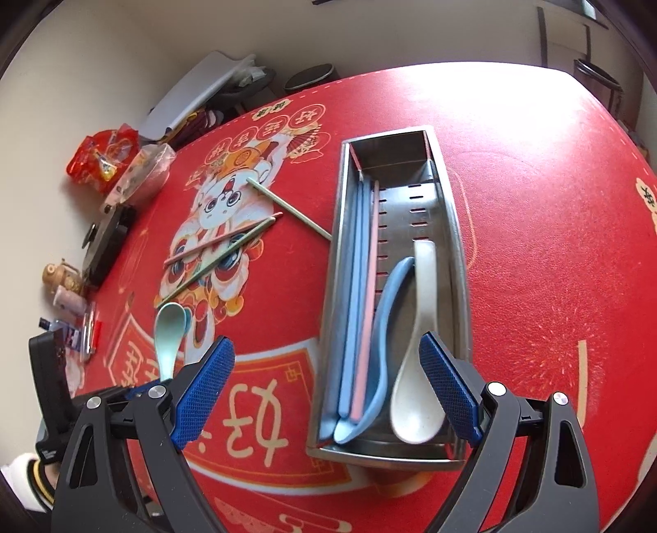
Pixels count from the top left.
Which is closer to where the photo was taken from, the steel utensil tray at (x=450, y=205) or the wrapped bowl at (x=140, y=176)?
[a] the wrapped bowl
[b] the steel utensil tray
[b] the steel utensil tray
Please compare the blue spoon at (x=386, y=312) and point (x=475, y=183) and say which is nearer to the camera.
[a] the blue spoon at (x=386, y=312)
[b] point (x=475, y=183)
[a] the blue spoon at (x=386, y=312)
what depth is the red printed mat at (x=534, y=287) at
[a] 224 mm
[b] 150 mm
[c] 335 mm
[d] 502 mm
[b] 150 mm
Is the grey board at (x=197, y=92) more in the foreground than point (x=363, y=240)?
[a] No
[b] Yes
[a] No
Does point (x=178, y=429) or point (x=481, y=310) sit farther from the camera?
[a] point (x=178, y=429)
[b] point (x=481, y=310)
[b] point (x=481, y=310)
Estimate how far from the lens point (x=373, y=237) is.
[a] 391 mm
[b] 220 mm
[b] 220 mm
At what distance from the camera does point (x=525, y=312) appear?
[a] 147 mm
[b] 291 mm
[a] 147 mm
